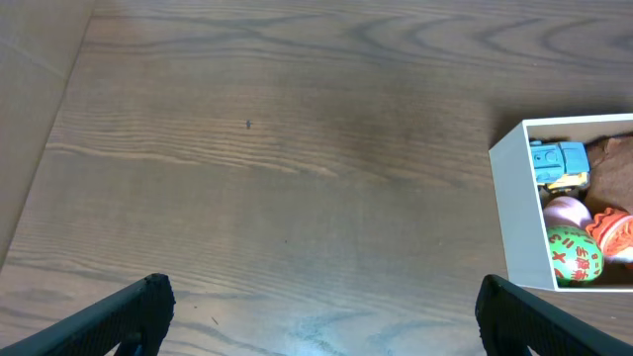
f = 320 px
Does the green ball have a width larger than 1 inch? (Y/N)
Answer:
Y.
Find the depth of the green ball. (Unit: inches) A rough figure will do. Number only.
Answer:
13
